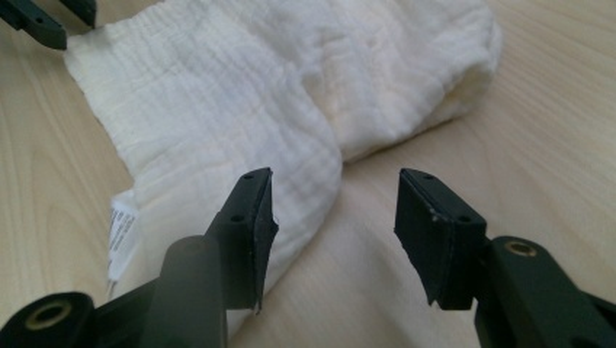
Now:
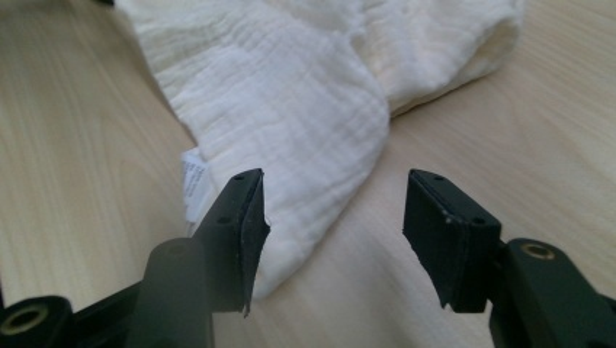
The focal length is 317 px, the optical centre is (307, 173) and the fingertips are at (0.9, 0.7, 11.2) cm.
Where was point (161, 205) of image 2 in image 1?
[87, 259]
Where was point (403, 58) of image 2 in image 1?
[360, 103]
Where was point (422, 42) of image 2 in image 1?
[386, 81]
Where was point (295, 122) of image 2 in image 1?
[242, 165]
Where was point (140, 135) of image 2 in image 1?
[73, 175]
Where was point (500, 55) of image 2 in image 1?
[472, 98]
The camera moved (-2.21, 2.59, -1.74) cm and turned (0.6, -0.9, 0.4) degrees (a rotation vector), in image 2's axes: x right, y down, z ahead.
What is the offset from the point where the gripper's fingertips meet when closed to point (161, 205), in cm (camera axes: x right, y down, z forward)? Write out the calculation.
In image 1: (87, 259)
Lens distortion: small
Corrected for the turn = (87, 259) rotated by (-0.6, 0.9, -0.4) degrees = (94, 263)
Disparity in x = 94 - 161 = -67 px
Pixels from centre = 94 - 307 = -213 px
Depth = (focal length · move right - pixels from centre · move ahead) / disparity = (317 · (-2.21) - (-213) · (-1.74)) / (-67) = (-700.57 - 370.62) / (-67) = -1071.19 / (-67) = 16.0 cm
Right of the camera = (x - centre x) · depth / focal length = (161 - 307) · 16.0 / 317 = -7.4 cm
Down from the camera = (y - centre y) · depth / focal length = (205 - 173) · 16.0 / 317 = 1.6 cm
Offset = (right, down, depth) - fingertips = (-7.4, 1.6, 16.0) - (0.9, 0.7, 11.2) = (-8.3, 0.9, 4.8) cm
Between the fingers? no
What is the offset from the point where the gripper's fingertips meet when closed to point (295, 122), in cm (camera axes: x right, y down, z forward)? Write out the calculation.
In image 1: (242, 165)
Lens distortion: small
Corrected for the turn = (242, 165) rotated by (-0.6, 0.9, -0.4) degrees = (247, 169)
Disparity in x = 247 - 295 = -48 px
Pixels from centre = 247 - 307 = -60 px
Depth = (focal length · move right - pixels from centre · move ahead) / disparity = (317 · (-2.21) - (-60) · (-1.74)) / (-48) = (-700.57 - 104.4) / (-48) = -804.97 / (-48) = 16.8 cm
Right of the camera = (x - centre x) · depth / focal length = (295 - 307) · 16.8 / 317 = -0.6 cm
Down from the camera = (y - centre y) · depth / focal length = (122 - 173) · 16.8 / 317 = -2.7 cm
Offset = (right, down, depth) - fingertips = (-0.6, -2.7, 16.8) - (0.9, 0.7, 11.2) = (-1.5, -3.4, 5.6) cm
Between the fingers? no
